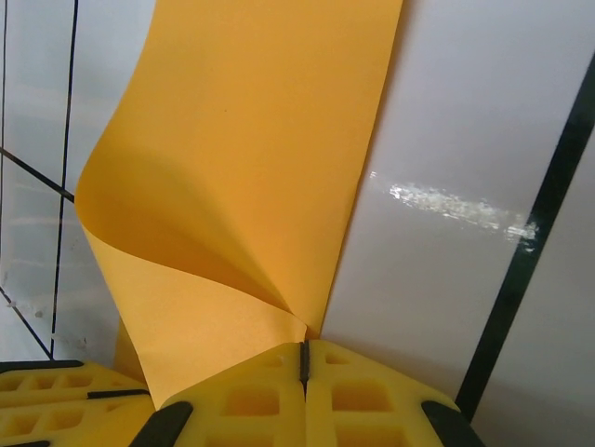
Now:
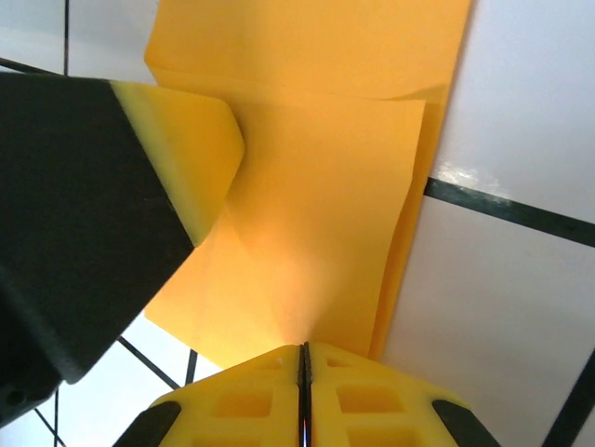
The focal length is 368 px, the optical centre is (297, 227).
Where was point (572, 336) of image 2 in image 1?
out of view
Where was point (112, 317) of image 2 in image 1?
moved
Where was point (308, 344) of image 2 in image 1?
on the gripper
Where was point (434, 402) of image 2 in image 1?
on the gripper
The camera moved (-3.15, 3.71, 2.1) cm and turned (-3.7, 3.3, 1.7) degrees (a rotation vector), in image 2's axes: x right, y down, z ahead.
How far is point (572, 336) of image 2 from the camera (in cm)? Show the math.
Match in image 1: out of view, so can't triangulate
Depth ≈ 6.8 cm
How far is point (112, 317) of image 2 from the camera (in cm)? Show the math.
Match in image 1: it moved, so can't triangulate
Depth ≈ 7.2 cm
